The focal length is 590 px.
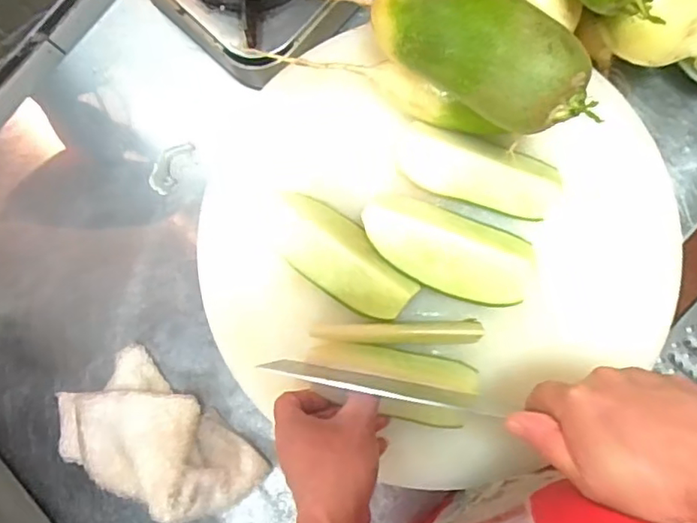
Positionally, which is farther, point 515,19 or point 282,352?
point 282,352

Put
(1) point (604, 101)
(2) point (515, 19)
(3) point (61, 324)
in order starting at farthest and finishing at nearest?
(3) point (61, 324) > (1) point (604, 101) > (2) point (515, 19)

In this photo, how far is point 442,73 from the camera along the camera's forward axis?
1.402 ft

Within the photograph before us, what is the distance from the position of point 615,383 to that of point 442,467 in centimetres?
19.4

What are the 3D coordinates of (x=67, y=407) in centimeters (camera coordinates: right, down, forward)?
(-28.4, 14.8, 58.4)

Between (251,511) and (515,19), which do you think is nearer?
(515,19)

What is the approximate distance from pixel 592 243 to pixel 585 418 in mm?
224

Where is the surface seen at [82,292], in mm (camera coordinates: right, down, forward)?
(-275, 32, 597)

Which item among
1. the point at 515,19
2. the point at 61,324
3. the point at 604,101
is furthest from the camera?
the point at 61,324

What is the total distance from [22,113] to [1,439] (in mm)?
354

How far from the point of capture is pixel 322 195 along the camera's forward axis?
0.540m

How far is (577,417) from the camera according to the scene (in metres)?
0.356

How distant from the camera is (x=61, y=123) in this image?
627mm

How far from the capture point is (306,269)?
20.41 inches

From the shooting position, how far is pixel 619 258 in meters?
0.525

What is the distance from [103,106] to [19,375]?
29.7cm

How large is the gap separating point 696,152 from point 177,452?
0.556 metres

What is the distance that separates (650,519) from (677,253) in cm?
26.1

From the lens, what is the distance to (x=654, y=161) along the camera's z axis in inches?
20.45

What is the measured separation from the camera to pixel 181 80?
0.630 metres

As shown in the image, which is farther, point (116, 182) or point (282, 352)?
point (116, 182)

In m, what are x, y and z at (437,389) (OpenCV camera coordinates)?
(0.071, 0.103, 0.478)

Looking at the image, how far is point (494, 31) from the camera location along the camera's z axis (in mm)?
399
